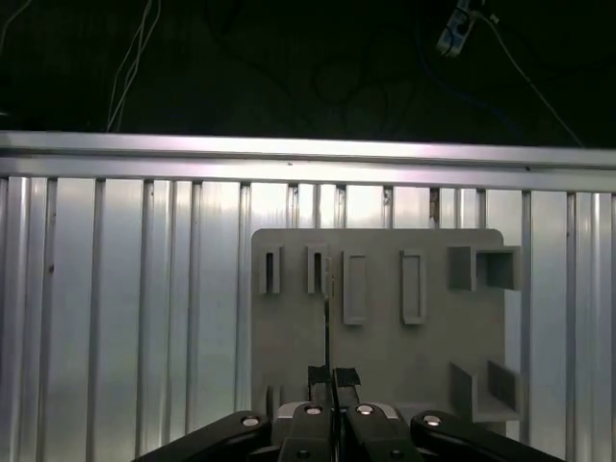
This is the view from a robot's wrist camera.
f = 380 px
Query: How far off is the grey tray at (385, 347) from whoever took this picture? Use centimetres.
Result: 30.7 centimetres.
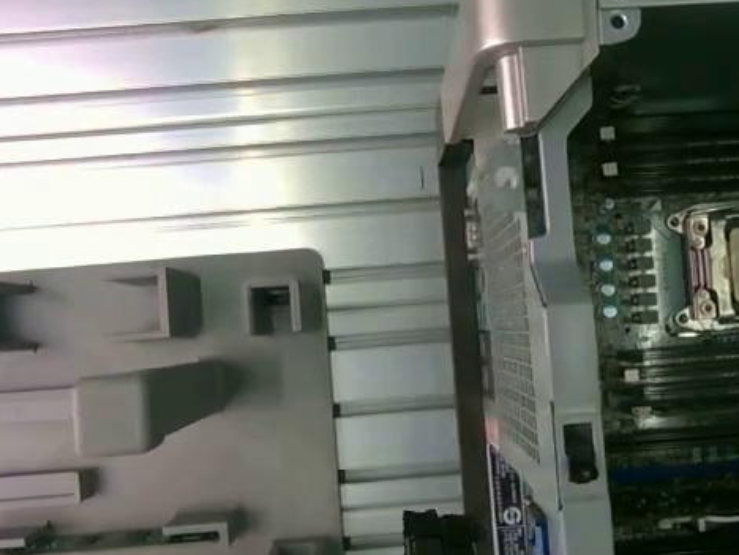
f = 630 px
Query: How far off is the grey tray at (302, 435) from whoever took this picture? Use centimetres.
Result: 36.5 centimetres.
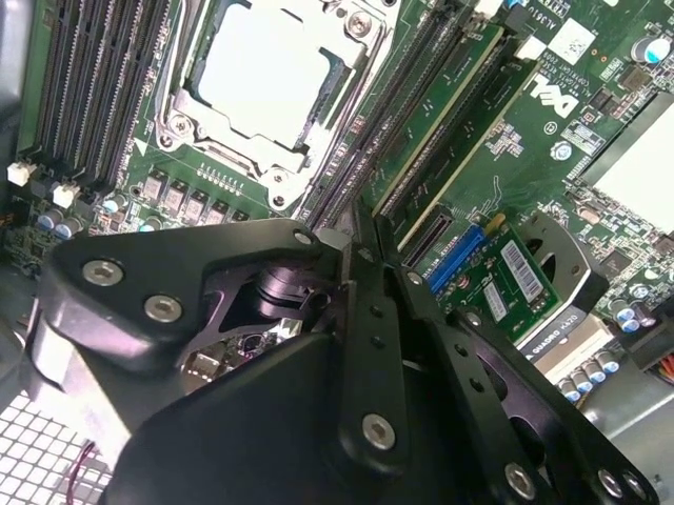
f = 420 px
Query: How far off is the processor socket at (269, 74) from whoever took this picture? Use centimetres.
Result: 16.1 centimetres.
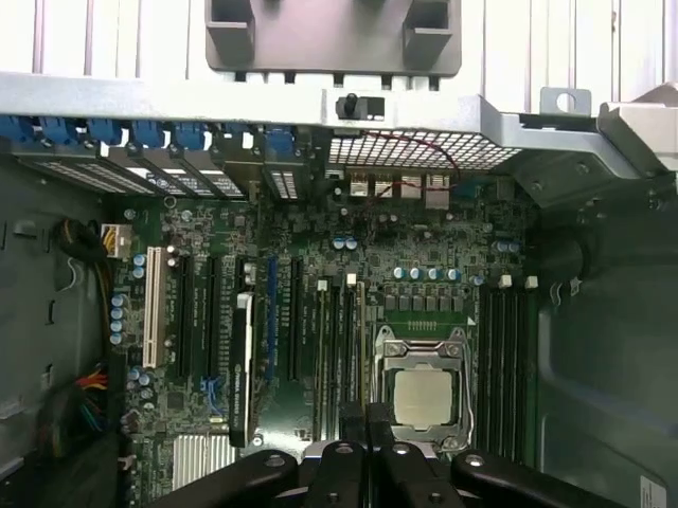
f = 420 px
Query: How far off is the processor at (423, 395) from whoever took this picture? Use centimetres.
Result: 31.1 centimetres.
